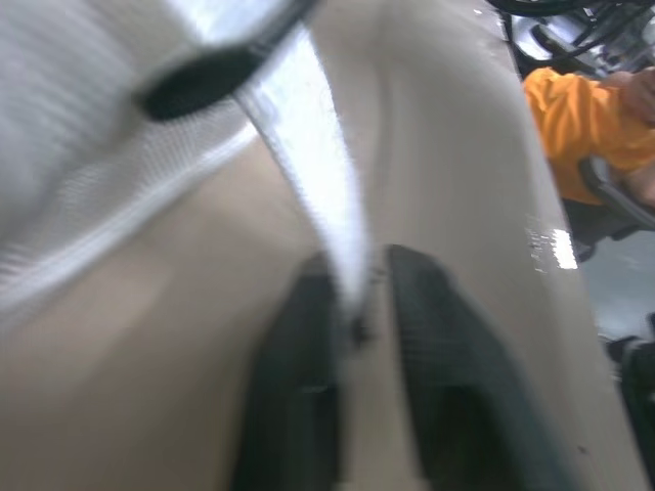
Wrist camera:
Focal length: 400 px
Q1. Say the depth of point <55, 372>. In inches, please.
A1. 3.1 in

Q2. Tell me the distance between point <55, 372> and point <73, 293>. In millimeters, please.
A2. 16 mm

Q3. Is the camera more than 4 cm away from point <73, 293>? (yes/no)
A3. Yes

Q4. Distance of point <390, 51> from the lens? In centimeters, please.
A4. 22.8 cm

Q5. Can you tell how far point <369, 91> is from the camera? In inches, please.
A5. 7.8 in

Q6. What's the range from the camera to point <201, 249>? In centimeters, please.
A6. 10.0 cm

